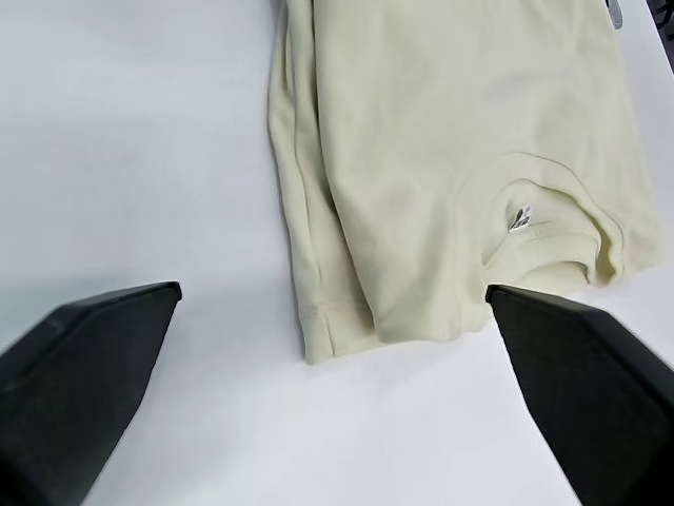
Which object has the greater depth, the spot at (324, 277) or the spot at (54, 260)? the spot at (324, 277)
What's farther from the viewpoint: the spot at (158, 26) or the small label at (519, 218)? the small label at (519, 218)
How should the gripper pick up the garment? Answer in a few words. Gently pinch a fabric edge
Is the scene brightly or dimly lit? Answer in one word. Brightly
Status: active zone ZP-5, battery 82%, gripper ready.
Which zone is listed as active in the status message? The active zone is ZP-5.
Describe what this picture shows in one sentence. A pale cream shirt lies partly folded on a white surface, with two black gripper fingers reaching in from the sides.
